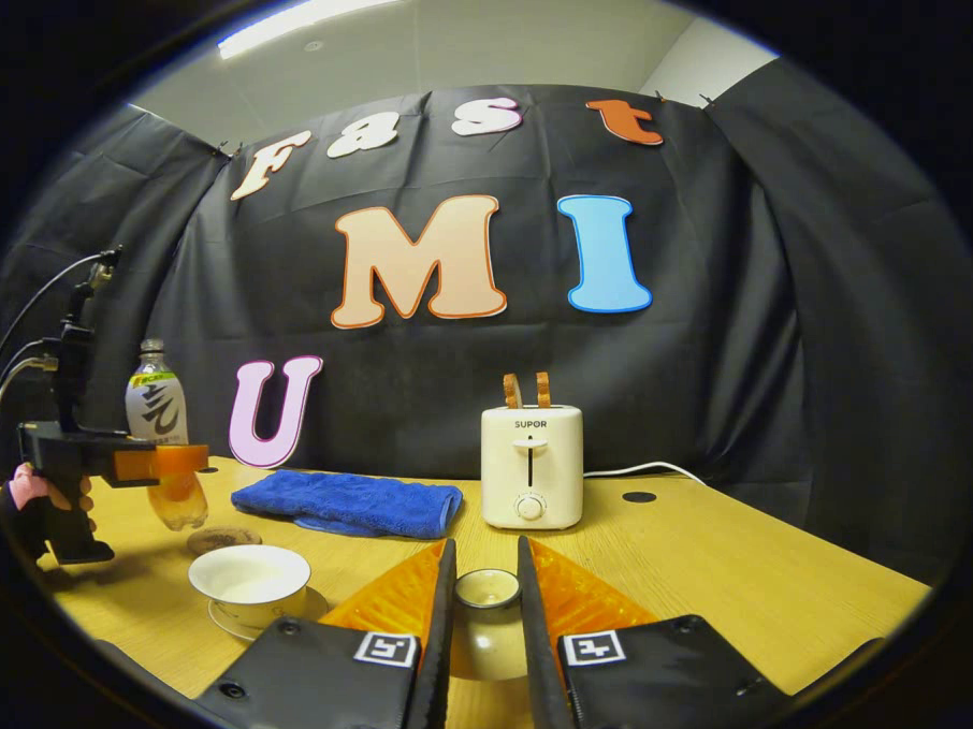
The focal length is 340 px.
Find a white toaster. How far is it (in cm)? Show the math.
Position in the image: (529, 436)
Edge pixels: (481, 467), (582, 467)
Apparent size = 582 − 481 = 101 px
Actual size ≈ 13.1 cm
Depth = focal length × actual size ÷ apparent size = 340 × 13.1 ÷ 101 = 44.1 cm
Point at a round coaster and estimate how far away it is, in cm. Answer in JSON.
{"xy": [215, 538], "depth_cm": 29.5}
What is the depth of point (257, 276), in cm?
77.6
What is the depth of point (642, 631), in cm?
6.2
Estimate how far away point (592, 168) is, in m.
0.625
